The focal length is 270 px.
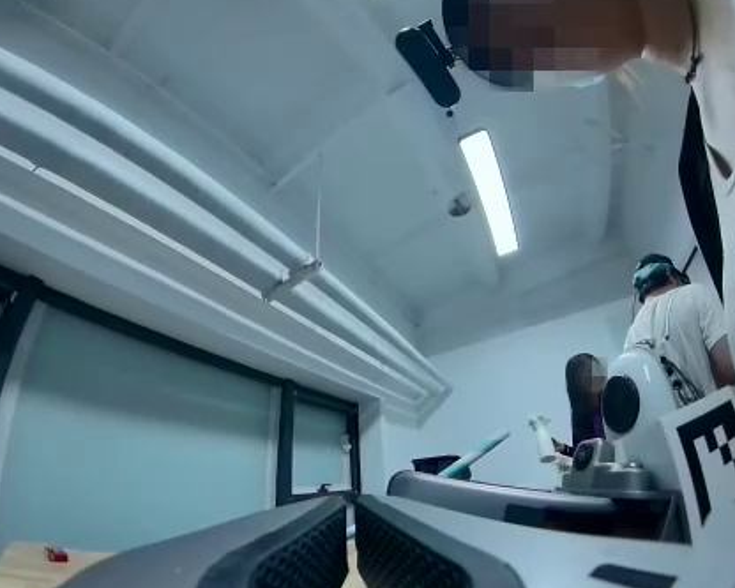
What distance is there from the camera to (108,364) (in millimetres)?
925

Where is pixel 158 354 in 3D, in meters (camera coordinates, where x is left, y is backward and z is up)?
(1.137, -1.172, -0.278)

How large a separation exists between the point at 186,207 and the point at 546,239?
3500 millimetres

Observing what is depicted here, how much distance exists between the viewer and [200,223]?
1.000 metres

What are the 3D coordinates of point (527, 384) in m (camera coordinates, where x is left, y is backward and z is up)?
(-1.745, -2.558, -0.892)

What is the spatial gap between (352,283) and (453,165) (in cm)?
135.7

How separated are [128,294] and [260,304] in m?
0.701

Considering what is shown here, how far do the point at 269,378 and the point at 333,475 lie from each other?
39.42 inches

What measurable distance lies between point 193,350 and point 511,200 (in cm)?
302.8

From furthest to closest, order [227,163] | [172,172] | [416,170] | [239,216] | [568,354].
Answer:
[568,354] > [416,170] > [227,163] > [239,216] > [172,172]

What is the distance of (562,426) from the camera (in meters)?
2.138

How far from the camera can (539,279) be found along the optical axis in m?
3.112

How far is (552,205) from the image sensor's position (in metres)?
2.617

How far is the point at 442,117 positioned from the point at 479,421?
2878 millimetres

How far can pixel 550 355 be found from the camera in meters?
2.587

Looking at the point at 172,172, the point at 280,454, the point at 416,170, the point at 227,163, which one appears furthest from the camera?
the point at 416,170

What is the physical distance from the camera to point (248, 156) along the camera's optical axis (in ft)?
6.254

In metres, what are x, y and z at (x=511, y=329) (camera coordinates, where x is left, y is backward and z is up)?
(-1.708, -2.983, -0.361)

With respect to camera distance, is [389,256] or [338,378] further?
[389,256]

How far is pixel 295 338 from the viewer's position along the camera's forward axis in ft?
5.593

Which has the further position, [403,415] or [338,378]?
[403,415]

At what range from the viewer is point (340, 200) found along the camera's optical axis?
2.363m
